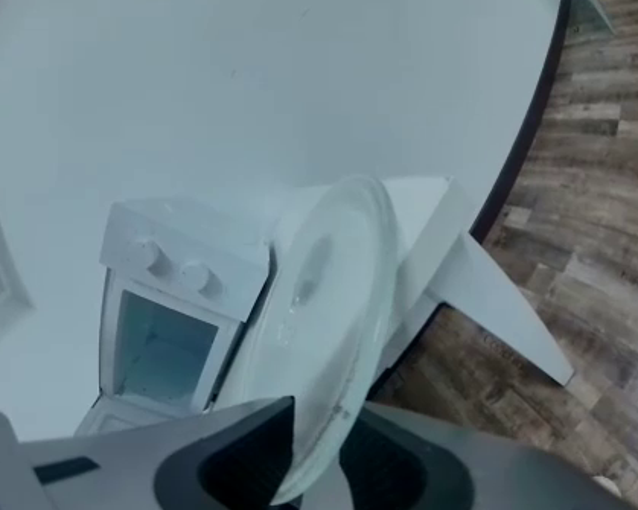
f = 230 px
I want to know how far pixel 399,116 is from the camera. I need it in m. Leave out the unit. 0.651
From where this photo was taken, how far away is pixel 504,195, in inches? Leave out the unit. 34.1
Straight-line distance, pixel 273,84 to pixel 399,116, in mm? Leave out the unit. 382
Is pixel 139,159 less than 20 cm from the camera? no
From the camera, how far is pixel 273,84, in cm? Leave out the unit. 54.8
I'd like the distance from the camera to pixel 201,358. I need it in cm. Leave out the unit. 59.1
